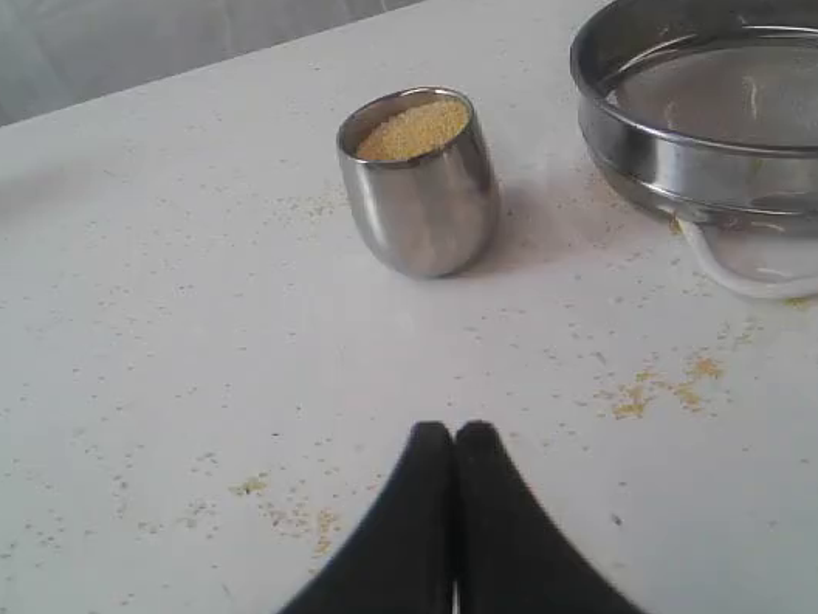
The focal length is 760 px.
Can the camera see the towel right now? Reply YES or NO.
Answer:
NO
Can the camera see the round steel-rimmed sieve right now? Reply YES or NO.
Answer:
YES
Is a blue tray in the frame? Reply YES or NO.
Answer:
NO
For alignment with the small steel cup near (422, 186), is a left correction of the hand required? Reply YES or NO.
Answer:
YES
